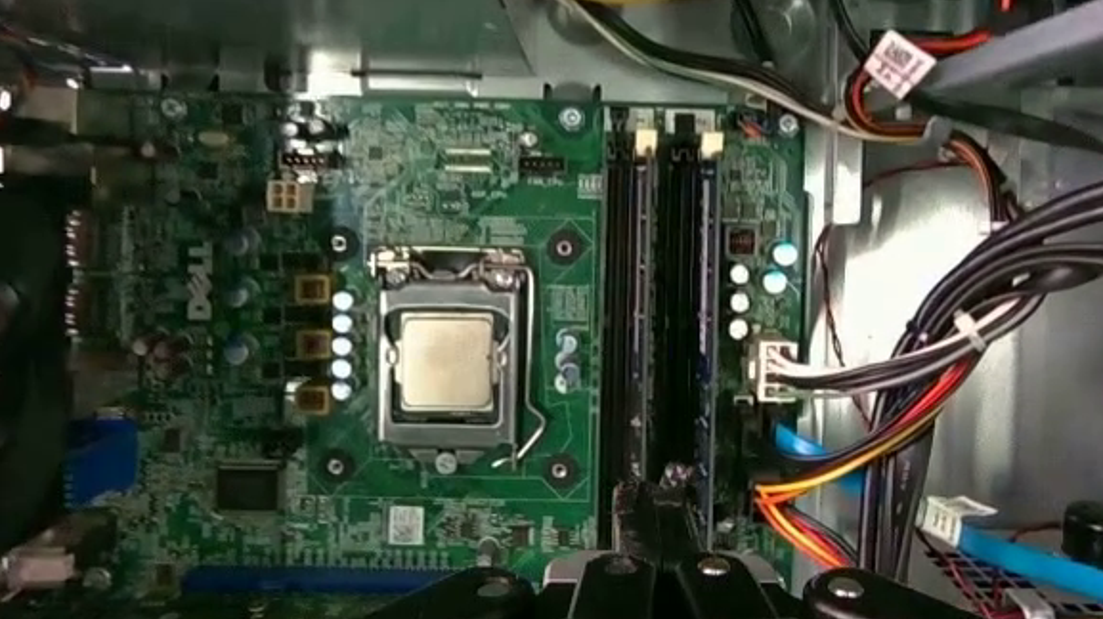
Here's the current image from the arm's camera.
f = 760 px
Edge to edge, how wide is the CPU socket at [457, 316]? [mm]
Something like 47 millimeters.
